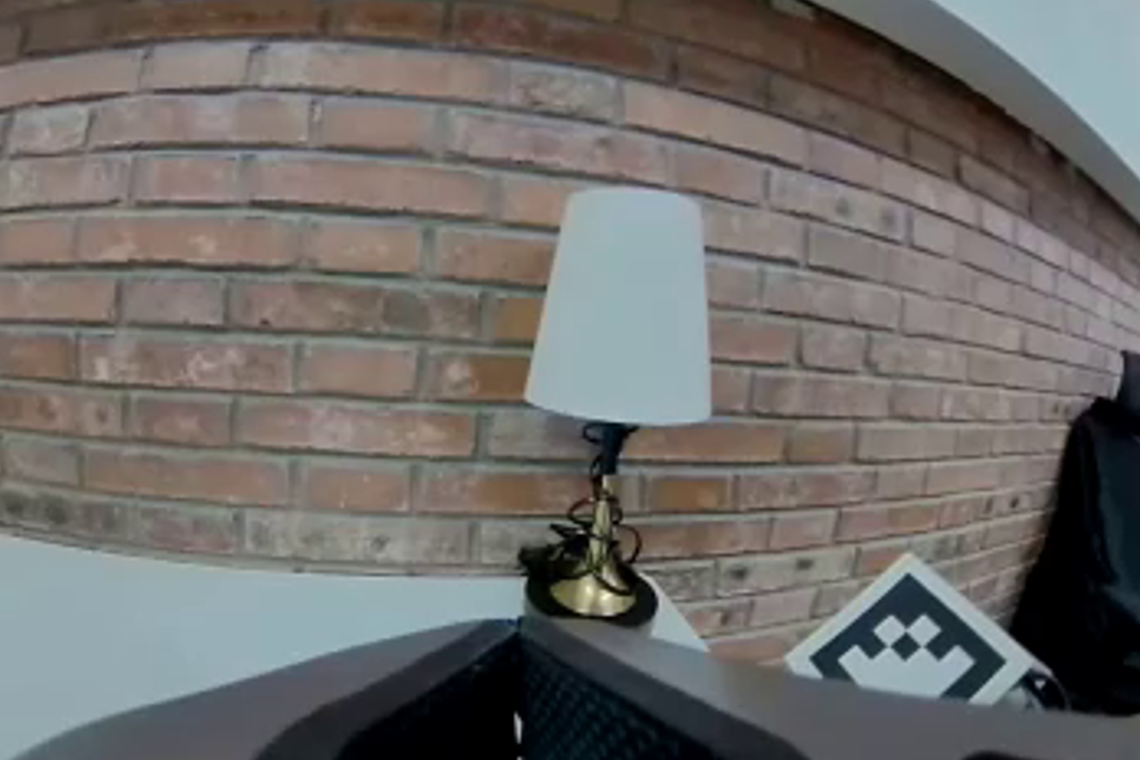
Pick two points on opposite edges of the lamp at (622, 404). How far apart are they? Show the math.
Physical size ≈ 14.2 cm
Opposite edges: (525, 392), (707, 416)
Size in the image = √((707 - 525)² + (416 - 392)²) = 184 px
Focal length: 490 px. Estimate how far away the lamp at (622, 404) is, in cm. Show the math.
Distance from the camera = focal length · physical size / size in the image = 490 · 14.2 / 184 = 37.8 cm
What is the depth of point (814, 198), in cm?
50.6
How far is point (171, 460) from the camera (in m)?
0.430
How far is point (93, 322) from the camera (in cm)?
39.4
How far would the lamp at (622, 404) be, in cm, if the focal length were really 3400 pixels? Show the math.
Distance from the camera = focal length · physical size / size in the image = 3400 · 14.2 / 184 = 262.4 cm
